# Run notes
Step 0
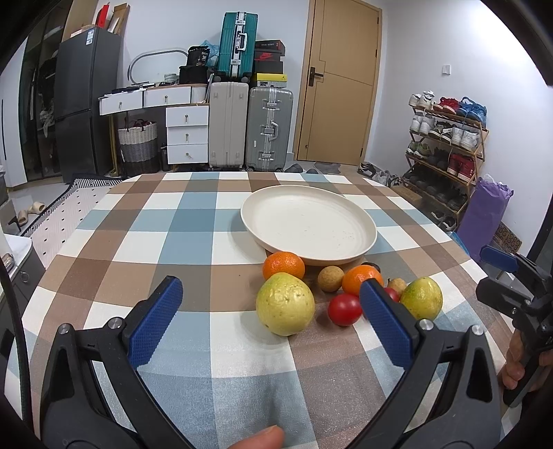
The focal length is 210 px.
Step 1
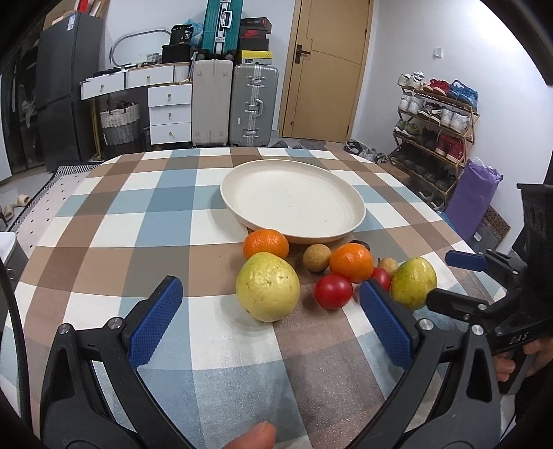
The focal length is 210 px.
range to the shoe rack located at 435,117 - 110 centimeters.
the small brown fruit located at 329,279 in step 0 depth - 22 centimeters.
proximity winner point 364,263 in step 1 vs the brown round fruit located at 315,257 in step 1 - Point 364,263 in step 1.
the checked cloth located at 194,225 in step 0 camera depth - 32 centimeters.
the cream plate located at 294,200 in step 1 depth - 32 centimeters.
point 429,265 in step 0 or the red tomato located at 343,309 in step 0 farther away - Point 429,265 in step 0.
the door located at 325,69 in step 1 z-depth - 193 centimeters.
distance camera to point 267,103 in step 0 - 151 centimeters.
